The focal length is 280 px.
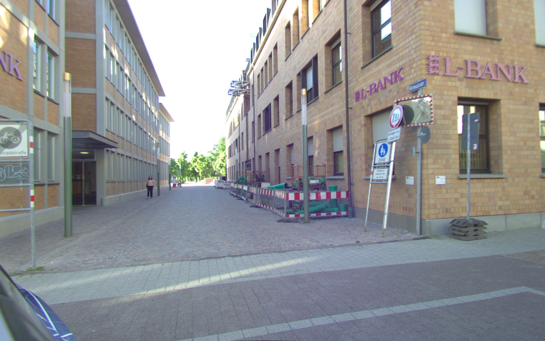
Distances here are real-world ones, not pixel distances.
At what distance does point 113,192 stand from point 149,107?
1726cm

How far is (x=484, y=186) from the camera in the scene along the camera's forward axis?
297 inches

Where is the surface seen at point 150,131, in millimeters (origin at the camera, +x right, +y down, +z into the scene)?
(-14094, -4333, 33729)

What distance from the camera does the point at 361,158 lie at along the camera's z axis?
995 cm

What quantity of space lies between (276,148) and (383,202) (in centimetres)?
1270

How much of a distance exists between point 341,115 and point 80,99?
15.3m

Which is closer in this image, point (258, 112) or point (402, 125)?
point (402, 125)

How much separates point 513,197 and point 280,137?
13.5 meters

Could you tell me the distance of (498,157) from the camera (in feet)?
26.2

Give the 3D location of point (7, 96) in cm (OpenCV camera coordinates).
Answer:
(-785, -213, 853)

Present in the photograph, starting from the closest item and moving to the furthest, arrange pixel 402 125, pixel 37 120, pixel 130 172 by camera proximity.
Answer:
pixel 402 125
pixel 37 120
pixel 130 172

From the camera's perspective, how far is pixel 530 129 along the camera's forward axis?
8043 millimetres

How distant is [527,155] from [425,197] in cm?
358

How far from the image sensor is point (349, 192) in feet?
34.0

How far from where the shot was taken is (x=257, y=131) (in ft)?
89.4

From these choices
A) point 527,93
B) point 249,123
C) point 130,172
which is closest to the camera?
point 527,93

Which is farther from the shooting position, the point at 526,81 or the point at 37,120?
the point at 37,120

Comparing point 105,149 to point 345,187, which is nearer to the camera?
point 345,187

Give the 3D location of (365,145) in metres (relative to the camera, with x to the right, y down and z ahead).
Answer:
(3.33, -0.80, 9.71)

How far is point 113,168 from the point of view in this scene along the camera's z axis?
1937cm

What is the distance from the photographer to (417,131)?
7.33 metres

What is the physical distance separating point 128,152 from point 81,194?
4676mm

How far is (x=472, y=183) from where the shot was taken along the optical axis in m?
7.45
